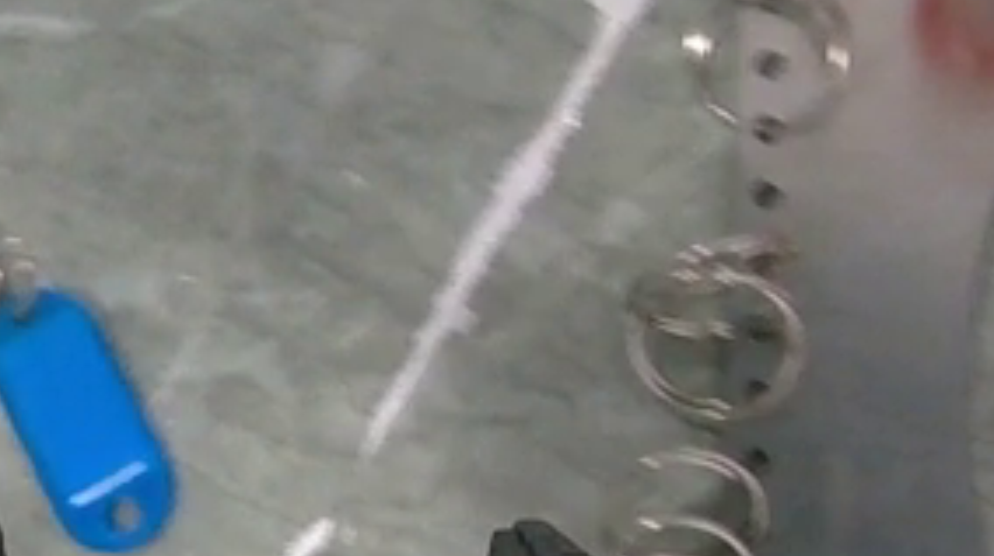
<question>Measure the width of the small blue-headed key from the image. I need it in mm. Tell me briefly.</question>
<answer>22 mm wide.</answer>
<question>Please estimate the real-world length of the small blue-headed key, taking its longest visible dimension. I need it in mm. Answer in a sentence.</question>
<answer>I'd put the small blue-headed key at 48 mm.</answer>
